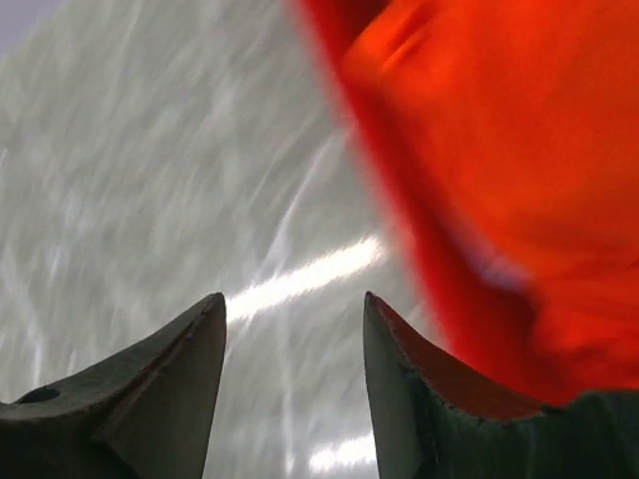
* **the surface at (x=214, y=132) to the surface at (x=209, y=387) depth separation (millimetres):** 241
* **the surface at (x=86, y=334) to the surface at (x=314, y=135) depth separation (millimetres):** 83
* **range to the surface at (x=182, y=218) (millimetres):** 380
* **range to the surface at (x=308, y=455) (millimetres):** 350
